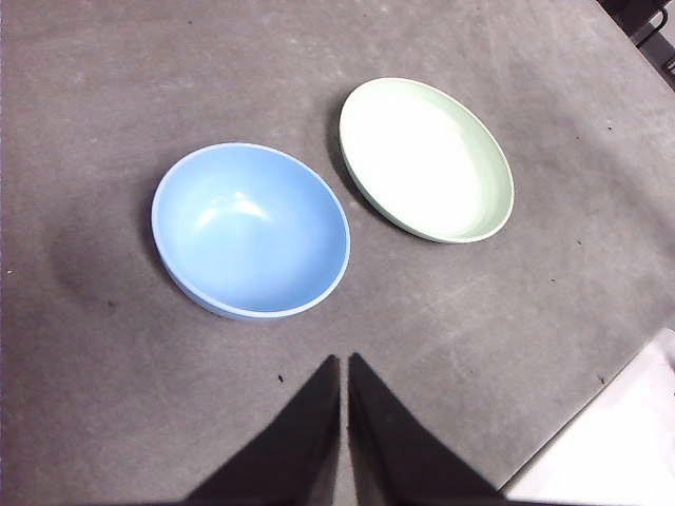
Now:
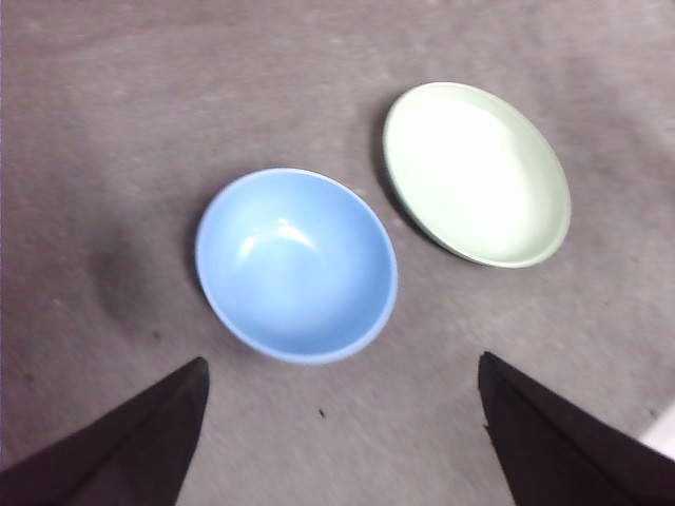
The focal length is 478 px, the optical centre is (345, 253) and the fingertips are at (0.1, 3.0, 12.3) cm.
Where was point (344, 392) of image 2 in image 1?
[302, 359]
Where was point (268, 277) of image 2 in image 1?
[225, 248]
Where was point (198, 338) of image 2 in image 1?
[154, 308]
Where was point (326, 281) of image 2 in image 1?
[283, 252]
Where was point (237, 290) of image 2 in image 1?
[194, 259]
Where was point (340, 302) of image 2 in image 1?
[296, 270]
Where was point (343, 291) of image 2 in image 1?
[298, 260]
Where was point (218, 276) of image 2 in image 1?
[174, 241]
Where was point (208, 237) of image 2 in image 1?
[164, 203]
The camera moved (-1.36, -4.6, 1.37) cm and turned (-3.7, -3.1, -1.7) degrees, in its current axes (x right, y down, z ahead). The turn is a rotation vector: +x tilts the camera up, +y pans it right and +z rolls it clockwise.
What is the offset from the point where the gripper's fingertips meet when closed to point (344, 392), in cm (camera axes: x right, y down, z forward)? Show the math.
In image 1: (302, 359)
Lens distortion: small
With the camera's turn undone = (302, 359) rotated by (3.7, 3.1, 1.7) degrees = (326, 326)
Disparity in y = 326 - 392 = -66 px
Pixels from centre = 326 - 253 = 73 px
Depth = (focal length * move down - pixels from centre * move ahead) / disparity = (478 * (-4.6) - 73 * 1.37) / (-66) = (-2198.8 - 100.01) / (-66) = -2298.81 / (-66) = 34.8 cm
Right of the camera = (x - centre x) * depth / focal length = (344 - 345) * 34.8 / 478 = -0.1 cm
Down from the camera = (y - centre y) * depth / focal length = (392 - 253) * 34.8 / 478 = 10.1 cm
From the fingertips = (right, down, depth) - fingertips = (-0.1, 10.1, 34.8) - (0.1, 3.0, 12.3) = (-0.2, 7.1, 22.5) cm
Between the fingers? no
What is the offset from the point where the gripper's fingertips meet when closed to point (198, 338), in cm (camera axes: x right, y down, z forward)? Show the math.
In image 1: (154, 308)
Lens distortion: small
With the camera's turn undone = (154, 308) rotated by (3.7, 3.1, 1.7) degrees = (183, 271)
Disparity in y = 271 - 338 = -67 px
Pixels from centre = 271 - 253 = 18 px
Depth = (focal length * move down - pixels from centre * move ahead) / disparity = (478 * (-4.6) - 18 * 1.37) / (-67) = (-2198.8 - 24.66) / (-67) = -2223.46 / (-67) = 33.2 cm
Right of the camera = (x - centre x) * depth / focal length = (198 - 345) * 33.2 / 478 = -10.2 cm
Down from the camera = (y - centre y) * depth / focal length = (338 - 253) * 33.2 / 478 = 5.9 cm
From the fingertips = (right, down, depth) - fingertips = (-10.2, 5.9, 33.2) - (0.1, 3.0, 12.3) = (-10.3, 2.9, 20.9) cm
Between the fingers? no
